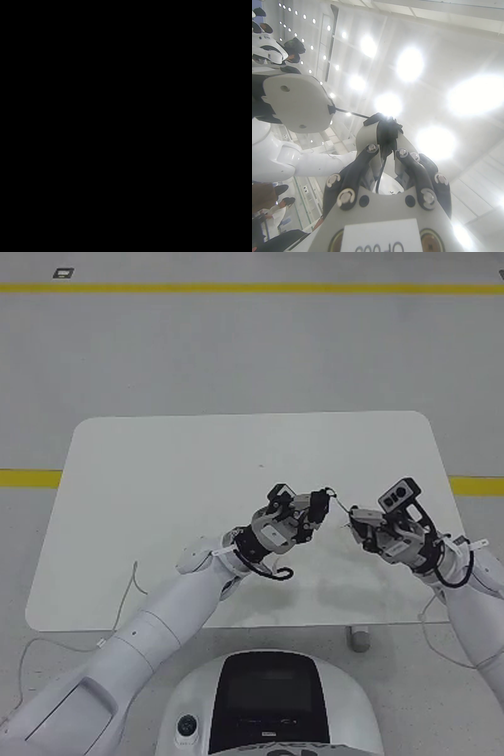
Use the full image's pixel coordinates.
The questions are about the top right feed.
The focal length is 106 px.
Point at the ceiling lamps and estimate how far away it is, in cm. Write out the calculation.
Position in the image: (410, 63)
Endpoints: (400, 55), (419, 75)
Apparent span = sqrt((419 - 400)^2 + (75 - 55)^2) = 28 px
Actual span ≈ 105.1 cm
Depth = focal length * actual span / apparent span = 106 * 105.1 / 28 = 397.9 cm
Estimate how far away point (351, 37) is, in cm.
453.3
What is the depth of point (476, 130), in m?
3.786
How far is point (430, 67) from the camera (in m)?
3.681
